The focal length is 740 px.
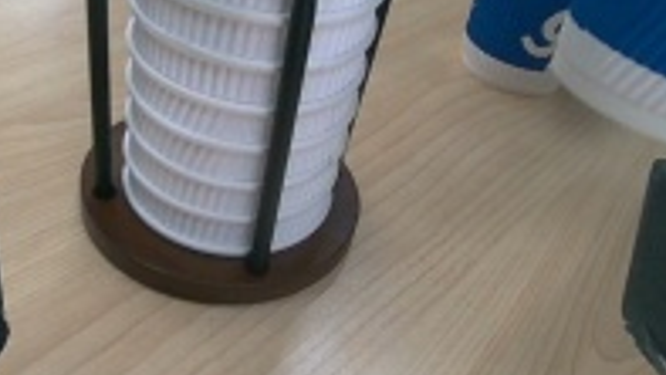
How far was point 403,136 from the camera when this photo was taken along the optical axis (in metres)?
0.35

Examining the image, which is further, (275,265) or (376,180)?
(376,180)

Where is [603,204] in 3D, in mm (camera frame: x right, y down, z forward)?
(122, 8, 347)

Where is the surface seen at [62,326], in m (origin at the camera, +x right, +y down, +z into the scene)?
(-0.088, 0.045, 0.230)

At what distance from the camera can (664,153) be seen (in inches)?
15.43

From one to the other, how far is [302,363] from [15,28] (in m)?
0.24

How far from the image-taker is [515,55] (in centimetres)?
39.0

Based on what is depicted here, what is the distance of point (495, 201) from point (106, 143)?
17.1cm

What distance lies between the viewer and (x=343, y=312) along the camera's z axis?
26.1 centimetres

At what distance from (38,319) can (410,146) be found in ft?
0.61

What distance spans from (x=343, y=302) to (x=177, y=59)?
0.11 meters

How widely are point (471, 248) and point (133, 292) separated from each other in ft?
0.45

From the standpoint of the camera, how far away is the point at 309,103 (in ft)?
0.73

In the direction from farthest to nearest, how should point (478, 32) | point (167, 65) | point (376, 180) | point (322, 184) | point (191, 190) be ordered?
1. point (478, 32)
2. point (376, 180)
3. point (322, 184)
4. point (191, 190)
5. point (167, 65)

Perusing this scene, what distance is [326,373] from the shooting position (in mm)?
239

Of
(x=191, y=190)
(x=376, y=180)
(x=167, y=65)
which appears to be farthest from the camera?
(x=376, y=180)

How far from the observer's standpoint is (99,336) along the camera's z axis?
0.23m

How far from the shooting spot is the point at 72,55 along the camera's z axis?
350 millimetres

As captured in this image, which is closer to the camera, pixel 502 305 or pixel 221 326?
pixel 221 326

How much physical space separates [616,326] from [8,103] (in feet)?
0.87

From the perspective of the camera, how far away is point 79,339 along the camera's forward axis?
22.7 centimetres

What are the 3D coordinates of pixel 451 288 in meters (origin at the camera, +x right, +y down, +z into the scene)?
(0.044, 0.039, 0.282)
